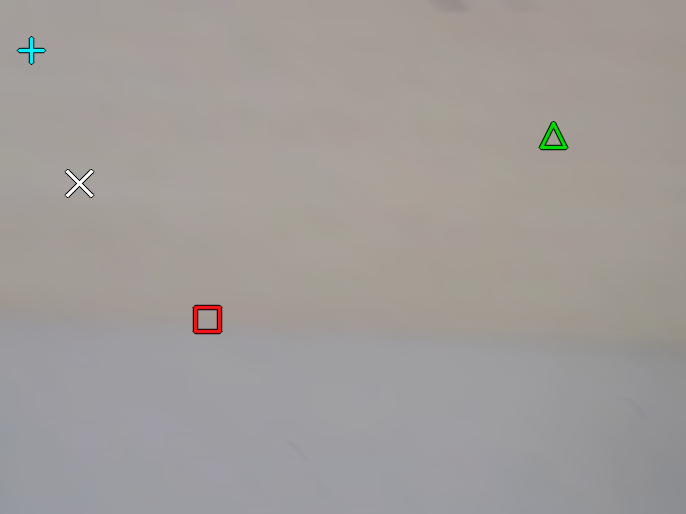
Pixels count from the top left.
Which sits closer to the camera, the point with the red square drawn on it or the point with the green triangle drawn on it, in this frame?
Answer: the point with the green triangle drawn on it
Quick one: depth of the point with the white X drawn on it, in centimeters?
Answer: 56.2 cm
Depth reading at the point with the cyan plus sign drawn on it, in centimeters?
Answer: 46.6 cm
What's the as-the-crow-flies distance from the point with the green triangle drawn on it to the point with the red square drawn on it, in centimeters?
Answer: 29.7 cm
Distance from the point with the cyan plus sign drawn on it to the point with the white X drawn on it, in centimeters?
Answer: 10.8 cm
